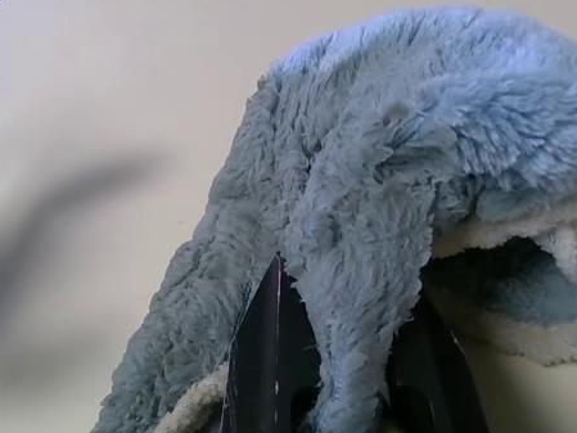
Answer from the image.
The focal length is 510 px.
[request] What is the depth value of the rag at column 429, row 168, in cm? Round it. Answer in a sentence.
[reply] The rag at column 429, row 168 has a depth from the camera of 9 cm.
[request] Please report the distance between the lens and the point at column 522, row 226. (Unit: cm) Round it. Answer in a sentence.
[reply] The point at column 522, row 226 lies at roughly 9 cm from the camera.
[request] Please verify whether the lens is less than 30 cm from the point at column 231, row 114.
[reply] Yes
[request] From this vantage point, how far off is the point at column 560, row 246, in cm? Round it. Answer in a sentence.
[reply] From where the picture was taken, the point at column 560, row 246 is about 10 cm away.
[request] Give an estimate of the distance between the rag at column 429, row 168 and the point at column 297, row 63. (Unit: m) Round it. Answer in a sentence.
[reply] As the crow flies, the rag at column 429, row 168 to the point at column 297, row 63 is 0.05 m.
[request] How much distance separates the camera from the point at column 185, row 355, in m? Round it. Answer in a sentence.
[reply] The z-distance from the camera to the point at column 185, row 355 is 0.11 m.
